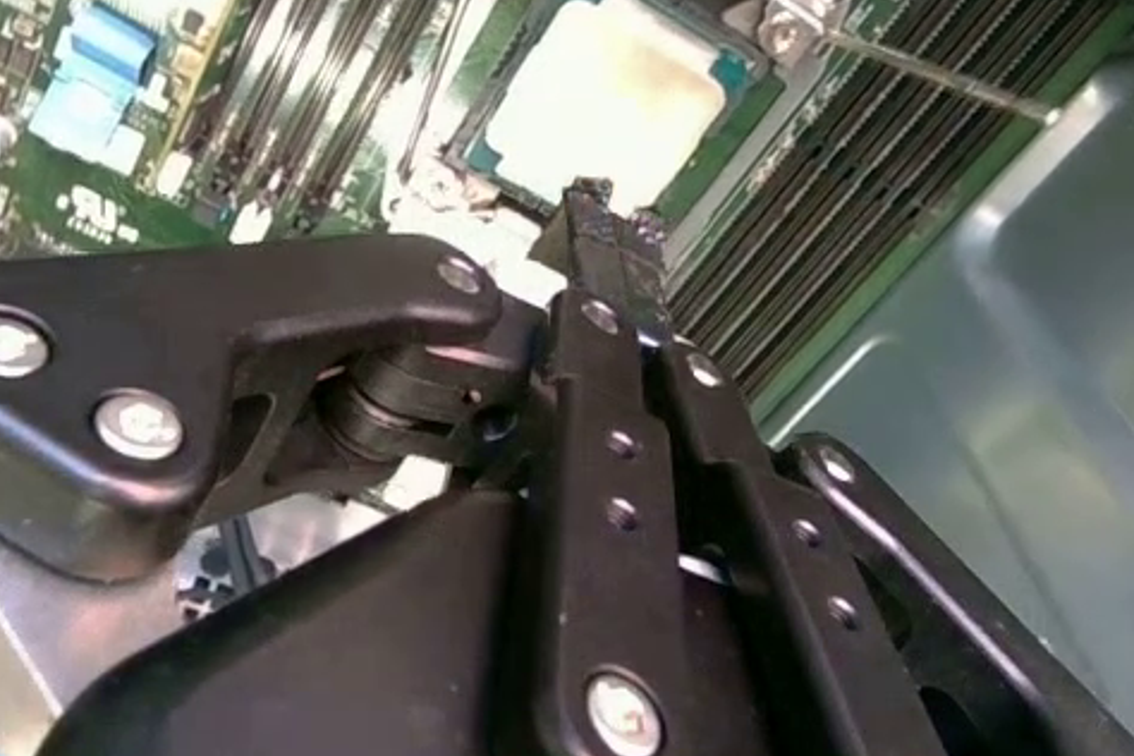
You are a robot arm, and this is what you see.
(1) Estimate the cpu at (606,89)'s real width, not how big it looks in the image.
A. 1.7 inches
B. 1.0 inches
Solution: A. 1.7 inches
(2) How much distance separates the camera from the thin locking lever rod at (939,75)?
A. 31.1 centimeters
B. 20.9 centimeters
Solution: B. 20.9 centimeters
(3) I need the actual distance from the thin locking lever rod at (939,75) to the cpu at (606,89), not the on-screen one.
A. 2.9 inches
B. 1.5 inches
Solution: A. 2.9 inches
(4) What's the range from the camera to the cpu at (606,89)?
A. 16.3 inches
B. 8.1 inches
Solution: B. 8.1 inches
